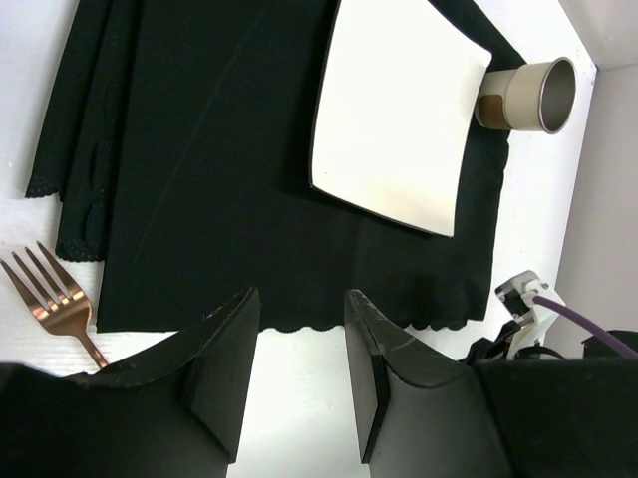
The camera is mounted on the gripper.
camera depth of the fork at pixel (50, 293):
21.8 centimetres.
the spot at (365, 191) vs the spot at (44, 47) nearer:
The spot at (44, 47).
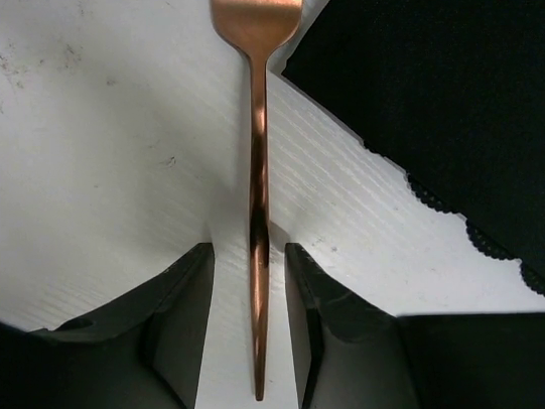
camera depth of the black scalloped mat at pixel (468, 82):
12.6 centimetres.
